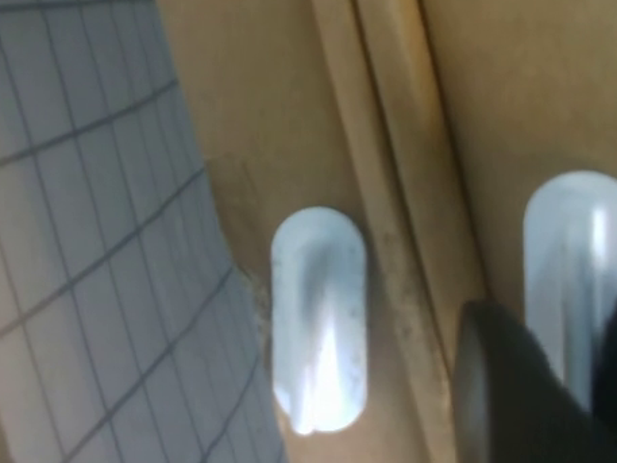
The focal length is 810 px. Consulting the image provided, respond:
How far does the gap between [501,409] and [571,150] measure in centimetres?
4.6

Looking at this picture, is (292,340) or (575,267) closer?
(575,267)

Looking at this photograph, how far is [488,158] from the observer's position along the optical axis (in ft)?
0.41

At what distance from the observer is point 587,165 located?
11.9cm

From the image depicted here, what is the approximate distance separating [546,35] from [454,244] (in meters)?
0.03

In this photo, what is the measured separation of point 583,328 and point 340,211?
4.0 centimetres

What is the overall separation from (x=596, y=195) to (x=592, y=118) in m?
0.01

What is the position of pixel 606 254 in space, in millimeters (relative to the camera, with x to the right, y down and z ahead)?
(40, 3, 115)

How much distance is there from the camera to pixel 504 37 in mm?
117

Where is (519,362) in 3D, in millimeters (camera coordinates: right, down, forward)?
(24, 15, 98)

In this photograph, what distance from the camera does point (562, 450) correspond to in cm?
8.0

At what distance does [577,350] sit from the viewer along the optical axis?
116mm

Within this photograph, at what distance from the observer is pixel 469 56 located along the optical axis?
119mm

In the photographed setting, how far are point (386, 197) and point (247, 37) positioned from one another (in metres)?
0.03

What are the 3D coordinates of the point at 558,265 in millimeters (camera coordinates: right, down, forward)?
(34, 5, 117)

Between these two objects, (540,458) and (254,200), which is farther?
(254,200)

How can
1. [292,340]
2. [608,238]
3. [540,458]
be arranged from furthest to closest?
[292,340] → [608,238] → [540,458]

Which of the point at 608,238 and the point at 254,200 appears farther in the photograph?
the point at 254,200

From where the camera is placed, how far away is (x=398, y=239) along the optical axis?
0.13m

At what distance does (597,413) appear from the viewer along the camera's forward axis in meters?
0.09

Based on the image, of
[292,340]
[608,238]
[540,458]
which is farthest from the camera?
[292,340]

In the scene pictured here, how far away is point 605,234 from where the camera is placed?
0.375 ft
